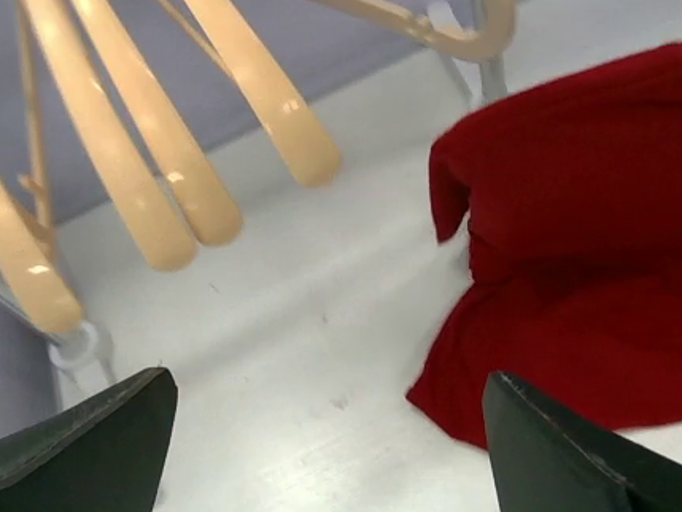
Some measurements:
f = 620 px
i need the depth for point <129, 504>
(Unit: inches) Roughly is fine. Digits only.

5

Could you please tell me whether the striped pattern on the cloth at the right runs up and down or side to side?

The cloth at the right doesn't have stripes; it looks plain.

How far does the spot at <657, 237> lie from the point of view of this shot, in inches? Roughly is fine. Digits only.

18

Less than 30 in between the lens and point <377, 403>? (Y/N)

Y

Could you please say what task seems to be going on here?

Possibly handling or hanging cloth on a rack

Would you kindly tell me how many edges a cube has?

Twelve edges

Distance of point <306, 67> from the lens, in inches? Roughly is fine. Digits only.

31

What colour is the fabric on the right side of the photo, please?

Deep red

